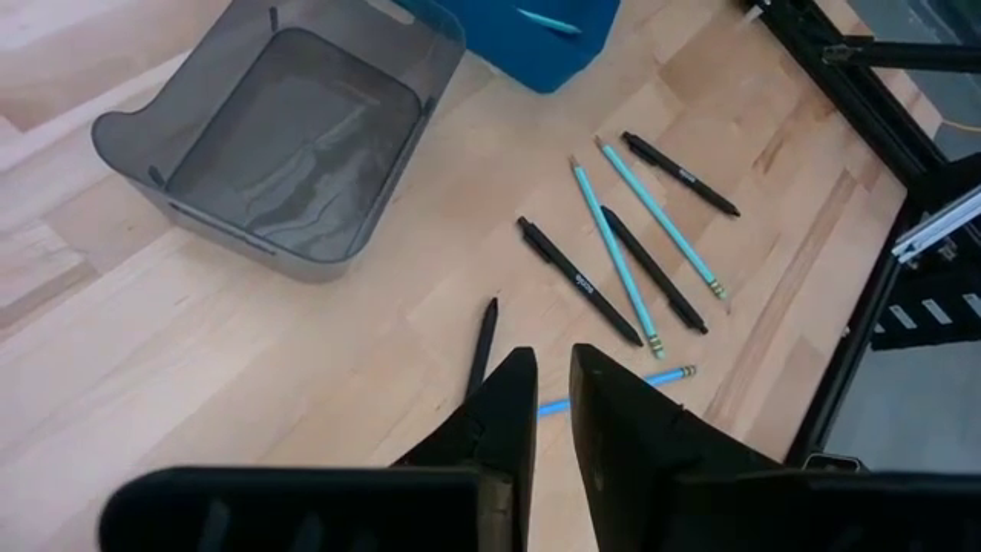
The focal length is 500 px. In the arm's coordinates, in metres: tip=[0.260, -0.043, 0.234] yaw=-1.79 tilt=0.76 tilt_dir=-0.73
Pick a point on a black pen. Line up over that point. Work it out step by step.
Black pen: at (537, 238)
Where the gripper would land: (354, 410)
Error right in the image ≈ 0.129 m
Error up in the image ≈ 0.134 m
Image right, in the arm's axes = (cos(yaw), sin(yaw)) = (cos(-1.79), sin(-1.79)) = (-0.217, -0.976)
Image up, in the arm's axes = (-sin(yaw), cos(yaw)) = (0.976, -0.217)
Move = error right × image right + error up × image up = 0.129 × (-0.217, -0.976) + 0.134 × (0.976, -0.217) = (0.103, -0.155) m
Goal = tip + move = (0.260, -0.043) + (0.103, -0.155) = (0.363, -0.198) m
Length of the move = √(0.103² + (-0.155)²) = 0.186 m
Lined up before the move (within 0.02 m)? 0.186 ≥ 0.02, so no
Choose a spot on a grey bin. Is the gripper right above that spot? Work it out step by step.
Grey bin: at (264, 151)
Where the gripper would land: (354, 410)
Error right in the image ≈ -0.076 m
Error up in the image ≈ 0.173 m
Image right, in the arm's axes = (cos(yaw), sin(yaw)) = (cos(-1.79), sin(-1.79)) = (-0.217, -0.976)
Image up, in the arm's axes = (-sin(yaw), cos(yaw)) = (0.976, -0.217)
Move = error right × image right + error up × image up = -0.076 × (-0.217, -0.976) + 0.173 × (0.976, -0.217) = (0.185, 0.037) m
Goal = tip + move = (0.260, -0.043) + (0.185, 0.037) = (0.445, -0.006) m
Length of the move = √(0.185² + 0.037²) = 0.189 m
Lined up (within 0.02 m)? 0.189 ≥ 0.02, so no
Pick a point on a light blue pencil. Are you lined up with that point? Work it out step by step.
Light blue pencil: at (655, 344)
Where the gripper would land: (354, 410)
Error right in the image ≈ 0.238 m
Error up in the image ≈ 0.056 m
Image right, in the arm's axes = (cos(yaw), sin(yaw)) = (cos(-1.79), sin(-1.79)) = (-0.217, -0.976)
Image up, in the arm's axes = (-sin(yaw), cos(yaw)) = (0.976, -0.217)
Move = error right × image right + error up × image up = 0.238 × (-0.217, -0.976) + 0.056 × (0.976, -0.217) = (0.003, -0.244) m
Goal = tip + move = (0.260, -0.043) + (0.003, -0.244) = (0.263, -0.287) m
Length of the move = √(0.003² + (-0.244)²) = 0.244 m
Lined up (within 0.02 m)? 0.244 ≥ 0.02, so no
